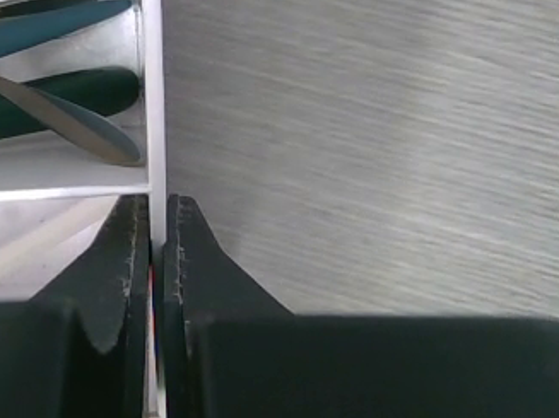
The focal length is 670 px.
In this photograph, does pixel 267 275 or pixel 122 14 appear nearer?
pixel 122 14

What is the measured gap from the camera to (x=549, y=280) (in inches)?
8.85

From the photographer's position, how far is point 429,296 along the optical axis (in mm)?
225

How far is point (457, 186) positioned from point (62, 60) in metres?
0.130

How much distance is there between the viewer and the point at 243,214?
21.7cm

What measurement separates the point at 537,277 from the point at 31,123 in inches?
6.32

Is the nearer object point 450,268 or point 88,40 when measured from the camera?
point 88,40

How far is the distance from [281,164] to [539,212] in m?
0.080

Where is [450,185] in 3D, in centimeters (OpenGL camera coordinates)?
(5.2, 0.8, -21.7)

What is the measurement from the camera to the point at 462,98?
0.212 metres

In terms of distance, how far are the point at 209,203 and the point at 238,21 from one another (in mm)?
59

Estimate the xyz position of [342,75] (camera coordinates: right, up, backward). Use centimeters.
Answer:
(1.9, 4.1, -20.9)

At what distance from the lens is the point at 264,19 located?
0.204m

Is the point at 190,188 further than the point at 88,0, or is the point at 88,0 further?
the point at 190,188

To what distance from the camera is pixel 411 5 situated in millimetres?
205

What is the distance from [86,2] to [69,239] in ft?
0.256

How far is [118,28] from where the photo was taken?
20.2 centimetres

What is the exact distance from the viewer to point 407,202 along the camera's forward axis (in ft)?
0.715

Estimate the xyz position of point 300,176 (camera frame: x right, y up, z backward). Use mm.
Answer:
(6, 11, -215)

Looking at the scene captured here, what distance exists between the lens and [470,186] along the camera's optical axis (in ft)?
0.714

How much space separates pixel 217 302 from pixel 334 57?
135mm
